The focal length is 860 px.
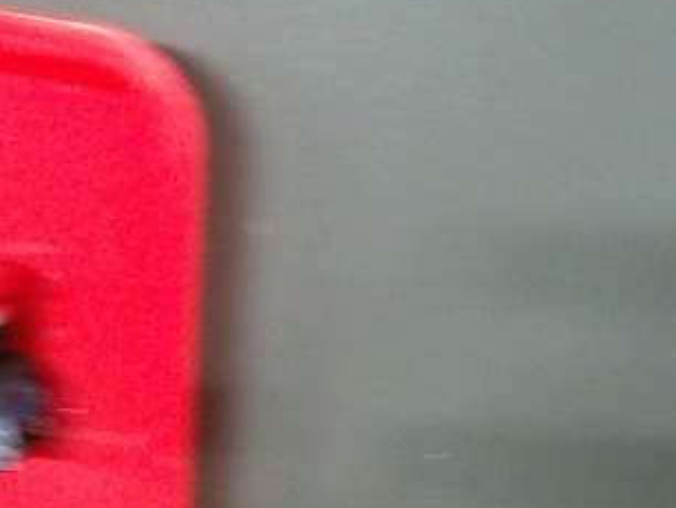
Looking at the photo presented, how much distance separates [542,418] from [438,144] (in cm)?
11.6

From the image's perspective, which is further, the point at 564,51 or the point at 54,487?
the point at 54,487

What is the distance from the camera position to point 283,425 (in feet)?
1.16

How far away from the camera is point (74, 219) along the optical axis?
1.142 feet

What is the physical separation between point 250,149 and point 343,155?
1.35 inches

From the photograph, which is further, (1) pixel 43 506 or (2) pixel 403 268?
(1) pixel 43 506

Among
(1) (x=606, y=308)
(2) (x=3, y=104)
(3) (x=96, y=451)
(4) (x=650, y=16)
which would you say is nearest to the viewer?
(4) (x=650, y=16)

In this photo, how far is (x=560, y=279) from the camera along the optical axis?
1.044ft

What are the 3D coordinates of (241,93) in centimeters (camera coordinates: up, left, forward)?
(5.7, 3.3, 32.4)

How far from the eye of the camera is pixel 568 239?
0.31 metres

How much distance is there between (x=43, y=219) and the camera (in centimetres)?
35.1

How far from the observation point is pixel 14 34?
1.042ft

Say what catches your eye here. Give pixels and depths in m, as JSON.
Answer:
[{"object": "red tray", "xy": [100, 235], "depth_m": 0.348}]

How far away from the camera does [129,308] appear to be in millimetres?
353

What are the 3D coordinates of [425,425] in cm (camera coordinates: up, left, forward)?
(-6.9, -3.6, 34.3)

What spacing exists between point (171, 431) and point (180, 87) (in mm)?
134

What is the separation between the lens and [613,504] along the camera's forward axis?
1.102ft

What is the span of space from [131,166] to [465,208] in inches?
4.90
